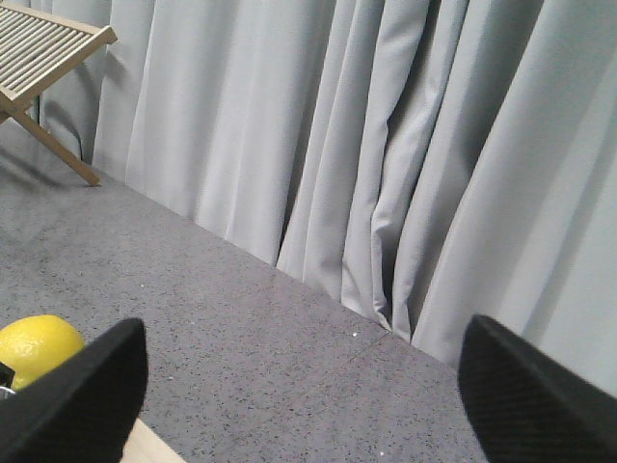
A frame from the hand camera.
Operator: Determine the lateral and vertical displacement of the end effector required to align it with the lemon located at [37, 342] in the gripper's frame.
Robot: 18.8 centimeters to the left, then 12.3 centimeters down.
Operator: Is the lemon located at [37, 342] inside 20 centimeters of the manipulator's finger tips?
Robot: No.
